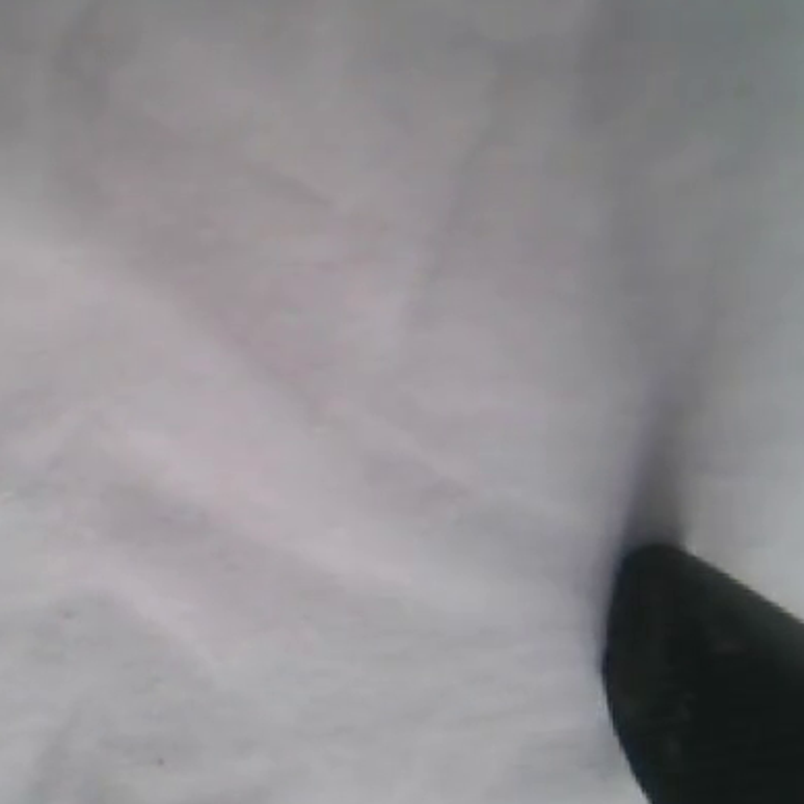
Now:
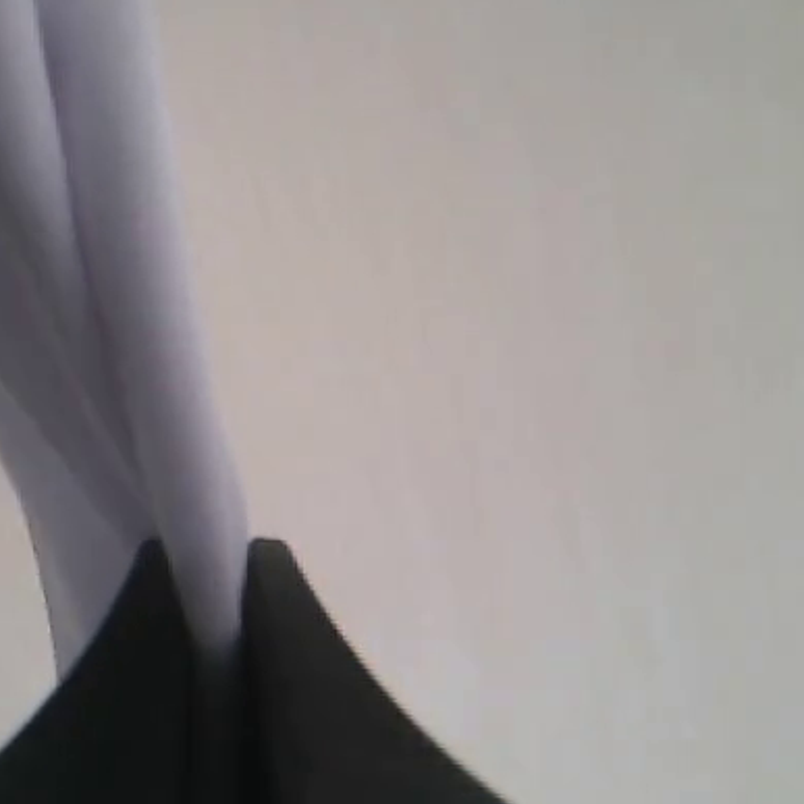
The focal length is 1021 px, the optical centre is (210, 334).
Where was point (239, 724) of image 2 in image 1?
on the gripper
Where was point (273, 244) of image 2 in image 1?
[190, 535]
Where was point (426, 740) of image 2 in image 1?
on the gripper
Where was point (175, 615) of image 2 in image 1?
on the gripper
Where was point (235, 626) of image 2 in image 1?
on the gripper
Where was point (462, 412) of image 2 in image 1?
out of view
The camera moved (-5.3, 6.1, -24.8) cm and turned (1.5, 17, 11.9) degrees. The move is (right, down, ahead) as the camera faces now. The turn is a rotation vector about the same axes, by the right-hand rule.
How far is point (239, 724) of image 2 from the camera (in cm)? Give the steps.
Same point in image 1: it moves with the camera, so can't triangulate
Depth by eye ≈ 9.7 cm
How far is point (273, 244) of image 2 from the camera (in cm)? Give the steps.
Same point in image 1: (190, 535)
Lens distortion: small
Without the rotation = (190, 535) rotated by (-1.5, -17, -11.9) degrees = (-75, 605)
Shift in y = 605 − 244 = 361 px
Pixels from centre = 605 − 334 = 271 px
Depth = (focal length × move down − pixels from centre × move ahead) / shift = (1021 × 6.1 − 271 × (-24.8)) / 361 = (6228.1 − (-6720.8)) / 361 = 12948.9 / 361 = 35.9 cm
